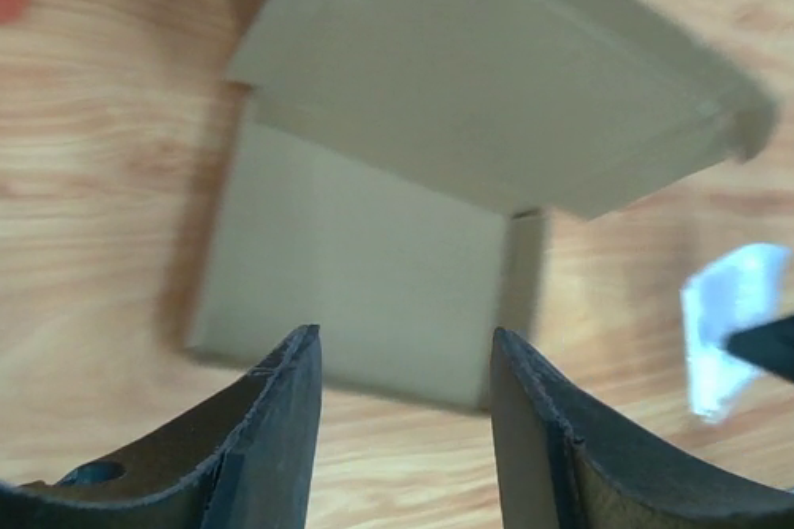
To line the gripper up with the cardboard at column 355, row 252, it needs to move 0.03 m to the left.
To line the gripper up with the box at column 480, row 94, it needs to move 0.03 m to the right.
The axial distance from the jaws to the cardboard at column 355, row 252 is 0.18 m.
